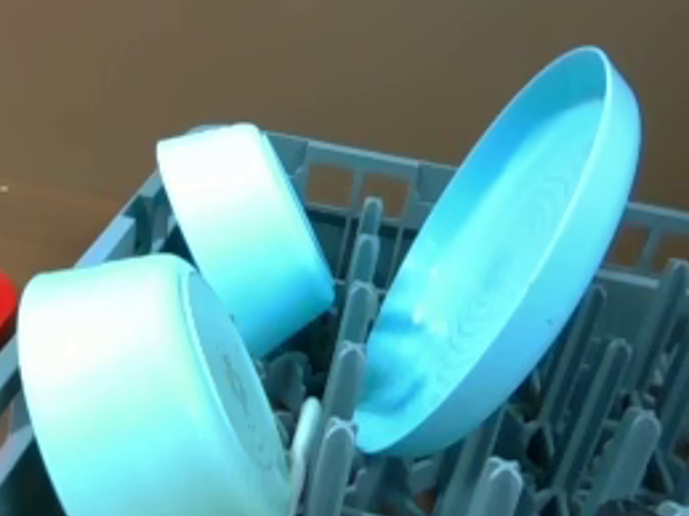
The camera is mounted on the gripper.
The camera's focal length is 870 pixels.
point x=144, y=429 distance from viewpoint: 23.4 centimetres
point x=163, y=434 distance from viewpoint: 23.5 centimetres
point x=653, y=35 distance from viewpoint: 57.8 centimetres
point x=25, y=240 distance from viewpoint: 55.1 centimetres
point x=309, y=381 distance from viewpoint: 44.9 centimetres
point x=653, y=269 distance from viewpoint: 54.5 centimetres
